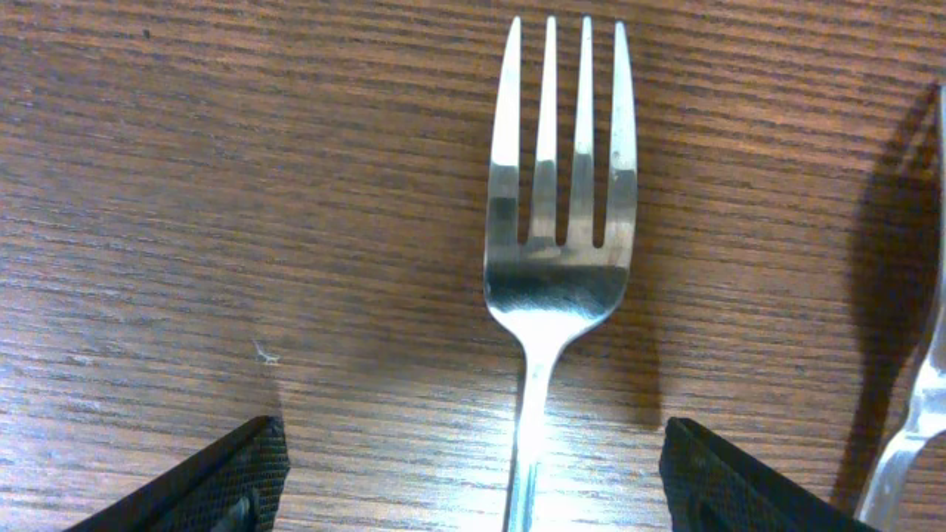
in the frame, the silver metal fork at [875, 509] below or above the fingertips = Below
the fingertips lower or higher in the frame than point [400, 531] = Higher
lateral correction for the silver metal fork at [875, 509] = Right
